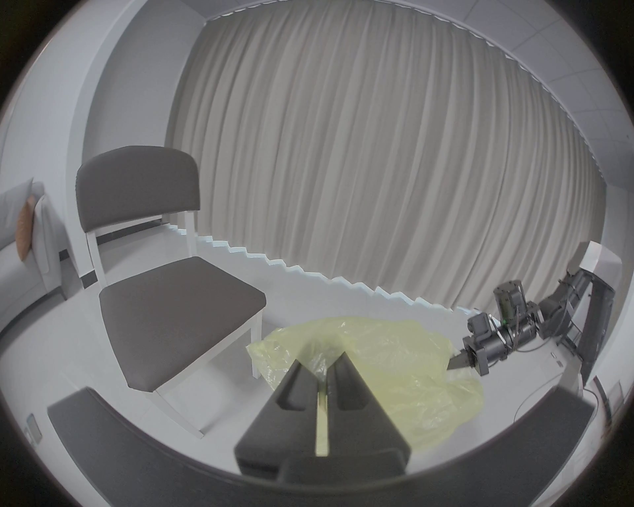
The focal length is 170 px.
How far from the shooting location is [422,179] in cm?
112.7

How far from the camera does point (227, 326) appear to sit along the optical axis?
1.077ft

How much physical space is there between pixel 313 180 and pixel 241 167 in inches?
26.41

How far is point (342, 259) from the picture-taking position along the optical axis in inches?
56.66

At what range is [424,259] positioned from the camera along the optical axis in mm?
1309

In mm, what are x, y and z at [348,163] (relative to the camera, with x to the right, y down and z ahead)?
(231, -698, 1199)

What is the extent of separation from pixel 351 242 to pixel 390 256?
33.9 centimetres

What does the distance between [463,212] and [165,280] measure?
1836mm

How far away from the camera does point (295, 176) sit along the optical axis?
4.290 ft

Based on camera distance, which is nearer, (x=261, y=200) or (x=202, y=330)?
(x=202, y=330)

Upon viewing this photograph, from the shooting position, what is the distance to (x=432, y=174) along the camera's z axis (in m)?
1.06

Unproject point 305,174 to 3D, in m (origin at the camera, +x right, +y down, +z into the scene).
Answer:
(-0.092, -0.622, 1.237)

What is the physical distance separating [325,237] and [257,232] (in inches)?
25.08

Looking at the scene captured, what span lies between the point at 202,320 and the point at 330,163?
1.25 m

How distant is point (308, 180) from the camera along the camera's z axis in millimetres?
1273

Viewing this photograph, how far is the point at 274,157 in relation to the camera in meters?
1.31

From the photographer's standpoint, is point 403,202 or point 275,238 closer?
point 403,202

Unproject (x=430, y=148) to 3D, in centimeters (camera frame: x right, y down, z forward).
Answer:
(85.5, -81.2, 102.2)

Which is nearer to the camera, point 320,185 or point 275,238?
point 320,185

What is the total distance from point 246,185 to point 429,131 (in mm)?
1574

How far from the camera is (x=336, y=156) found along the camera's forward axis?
3.881 feet
